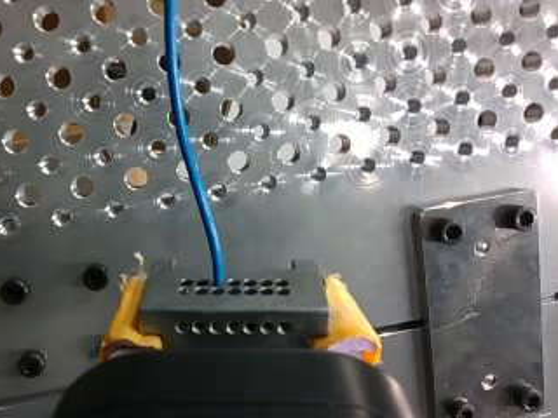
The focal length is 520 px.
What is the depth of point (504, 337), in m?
0.22
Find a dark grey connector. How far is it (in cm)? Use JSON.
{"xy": [234, 300], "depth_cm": 11.4}
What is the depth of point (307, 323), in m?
0.11
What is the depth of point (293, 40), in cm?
19.5
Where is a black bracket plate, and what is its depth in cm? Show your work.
Pixel: (476, 296)
Edge pixels: (419, 306), (539, 302)
Size in the image = sqrt((539 - 419)^2 + (306 - 302)^2) = 120 px
Physical size ≈ 5.1 cm
Distance from the camera = focal length * physical size / size in the image = 520 * 5.1 / 120 = 22.1 cm
